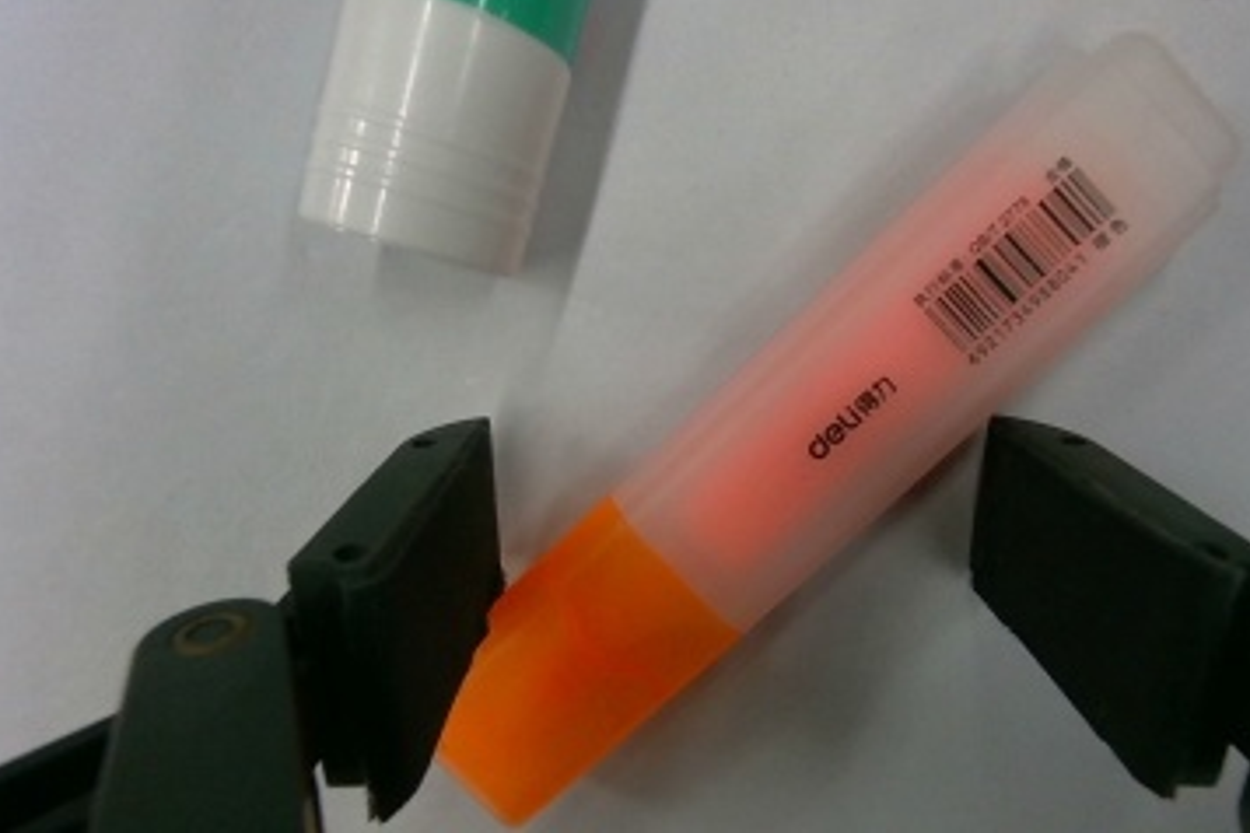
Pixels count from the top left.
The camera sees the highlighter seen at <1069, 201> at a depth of 8.3 centimeters.
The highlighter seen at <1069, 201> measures 2.3 centimeters across.
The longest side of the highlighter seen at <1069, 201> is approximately 11.9 centimeters.
